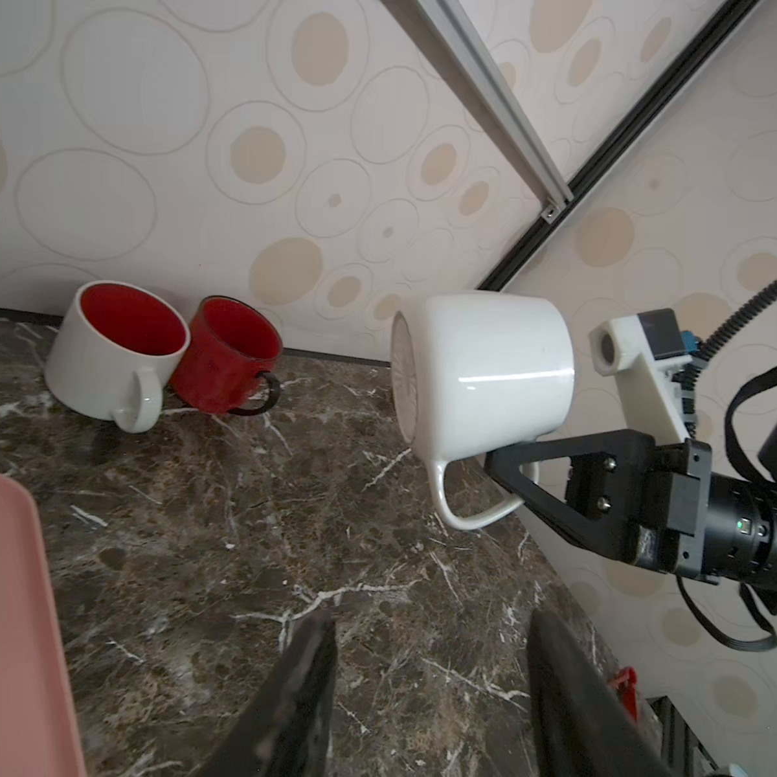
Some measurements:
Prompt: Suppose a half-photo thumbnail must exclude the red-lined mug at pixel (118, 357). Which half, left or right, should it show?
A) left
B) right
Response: B

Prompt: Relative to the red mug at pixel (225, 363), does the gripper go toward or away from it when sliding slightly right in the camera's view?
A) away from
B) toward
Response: A

